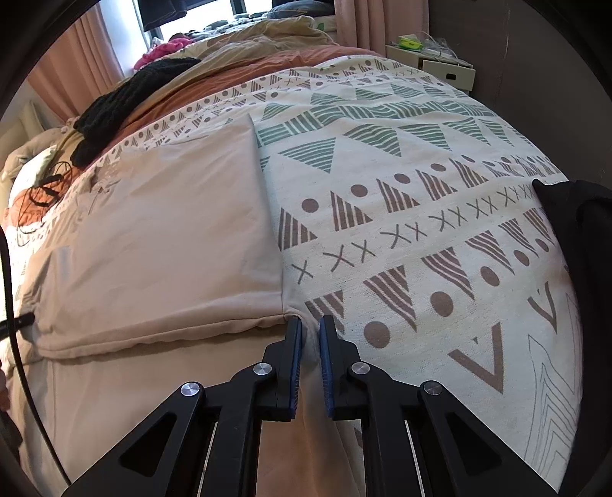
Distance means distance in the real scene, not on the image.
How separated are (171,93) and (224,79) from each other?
0.592ft

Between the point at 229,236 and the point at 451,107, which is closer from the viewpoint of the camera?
the point at 229,236

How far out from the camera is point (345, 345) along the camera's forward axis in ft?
0.313

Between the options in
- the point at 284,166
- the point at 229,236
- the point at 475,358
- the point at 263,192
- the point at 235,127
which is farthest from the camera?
the point at 235,127

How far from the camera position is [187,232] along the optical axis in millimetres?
192

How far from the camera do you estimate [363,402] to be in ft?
0.211

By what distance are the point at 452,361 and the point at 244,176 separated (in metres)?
0.237

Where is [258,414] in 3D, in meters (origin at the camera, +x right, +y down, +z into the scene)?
(-0.016, 0.048, 0.063)

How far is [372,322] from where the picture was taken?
135mm

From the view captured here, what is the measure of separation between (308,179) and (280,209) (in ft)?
0.145

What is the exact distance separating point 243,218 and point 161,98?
670 millimetres

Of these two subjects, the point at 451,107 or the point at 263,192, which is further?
the point at 451,107

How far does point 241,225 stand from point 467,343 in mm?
183

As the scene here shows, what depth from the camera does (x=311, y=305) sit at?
0.489 feet

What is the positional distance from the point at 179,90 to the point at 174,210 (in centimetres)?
59.4

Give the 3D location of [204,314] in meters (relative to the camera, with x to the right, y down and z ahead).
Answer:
(-0.063, 0.031, 0.130)

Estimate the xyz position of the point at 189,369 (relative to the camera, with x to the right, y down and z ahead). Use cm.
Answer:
(-7.6, 6.8, 12.5)

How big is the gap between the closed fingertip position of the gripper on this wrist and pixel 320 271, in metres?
0.045

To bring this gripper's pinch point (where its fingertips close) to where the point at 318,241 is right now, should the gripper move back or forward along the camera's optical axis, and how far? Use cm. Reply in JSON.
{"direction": "forward", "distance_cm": 4.7}

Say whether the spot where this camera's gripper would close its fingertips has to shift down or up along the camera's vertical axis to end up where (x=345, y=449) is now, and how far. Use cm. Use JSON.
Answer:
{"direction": "down", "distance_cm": 6.3}

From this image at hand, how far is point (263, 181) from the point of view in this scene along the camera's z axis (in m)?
0.219

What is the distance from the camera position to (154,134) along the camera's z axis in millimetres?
403

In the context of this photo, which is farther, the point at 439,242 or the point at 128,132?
the point at 128,132

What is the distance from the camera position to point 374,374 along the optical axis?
74 mm

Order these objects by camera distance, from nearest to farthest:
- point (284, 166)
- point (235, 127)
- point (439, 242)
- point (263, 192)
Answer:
point (439, 242) → point (263, 192) → point (284, 166) → point (235, 127)

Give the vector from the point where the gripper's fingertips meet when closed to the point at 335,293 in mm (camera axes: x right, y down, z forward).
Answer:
(16, -17, 22)

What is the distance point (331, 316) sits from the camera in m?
0.119
